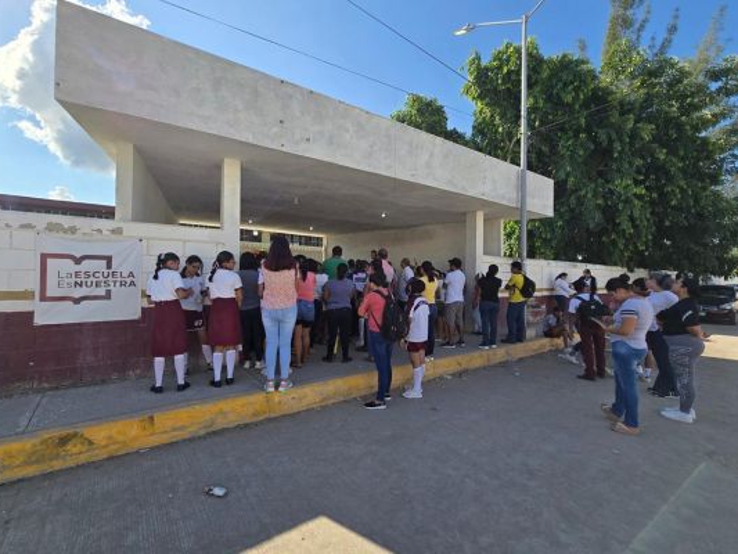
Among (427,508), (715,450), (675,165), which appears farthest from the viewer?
(675,165)

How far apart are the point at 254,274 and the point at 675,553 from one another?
17.1 ft

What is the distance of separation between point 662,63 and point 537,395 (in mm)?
15851

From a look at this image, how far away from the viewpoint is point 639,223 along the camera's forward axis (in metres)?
14.6

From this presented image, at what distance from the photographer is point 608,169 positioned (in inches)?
574

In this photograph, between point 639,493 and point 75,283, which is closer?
point 639,493

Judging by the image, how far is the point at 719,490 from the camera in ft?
11.7

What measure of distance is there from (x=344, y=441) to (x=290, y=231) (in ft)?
40.0

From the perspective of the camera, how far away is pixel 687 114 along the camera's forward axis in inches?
608

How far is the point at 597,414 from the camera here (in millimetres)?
5323

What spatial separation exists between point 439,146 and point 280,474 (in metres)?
6.91

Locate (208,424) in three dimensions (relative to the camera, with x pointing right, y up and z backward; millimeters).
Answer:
(-1754, -1606, -4313)

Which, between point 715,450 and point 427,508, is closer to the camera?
point 427,508

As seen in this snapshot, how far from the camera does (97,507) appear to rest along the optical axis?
2.87 m

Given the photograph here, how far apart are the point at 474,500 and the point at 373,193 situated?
21.6 feet

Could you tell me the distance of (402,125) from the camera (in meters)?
7.58

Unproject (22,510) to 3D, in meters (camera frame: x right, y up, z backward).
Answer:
(-2.53, -1.70, -2.83)

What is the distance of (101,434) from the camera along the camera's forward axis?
3690 mm

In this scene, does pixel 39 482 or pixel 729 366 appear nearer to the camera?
pixel 39 482

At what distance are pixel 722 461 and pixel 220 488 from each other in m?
4.77

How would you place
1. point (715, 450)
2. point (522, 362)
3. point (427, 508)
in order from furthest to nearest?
point (522, 362)
point (715, 450)
point (427, 508)

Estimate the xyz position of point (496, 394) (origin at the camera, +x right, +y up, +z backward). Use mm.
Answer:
(1886, -1742, -6090)

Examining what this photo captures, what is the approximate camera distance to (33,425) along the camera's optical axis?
365cm
